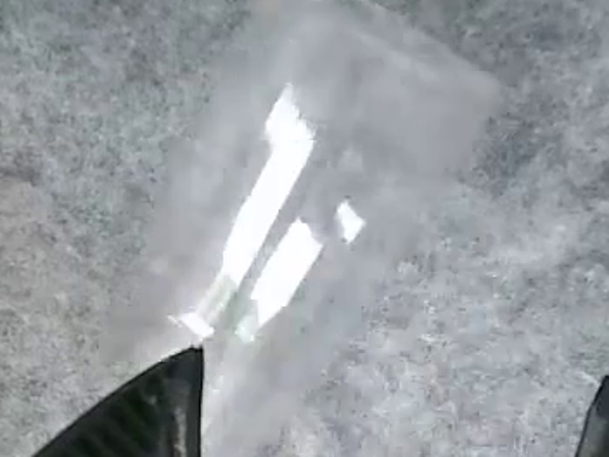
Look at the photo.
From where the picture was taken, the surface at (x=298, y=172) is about 16.8cm away.
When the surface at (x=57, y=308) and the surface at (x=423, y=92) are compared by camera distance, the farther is the surface at (x=57, y=308).
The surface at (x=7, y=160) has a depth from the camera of 17.6cm.
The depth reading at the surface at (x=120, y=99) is 16.8cm.
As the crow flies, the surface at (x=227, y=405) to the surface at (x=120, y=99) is 7.7cm.
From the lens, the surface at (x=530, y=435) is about 18.1cm away.
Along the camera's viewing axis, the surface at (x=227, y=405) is 18.9cm out.
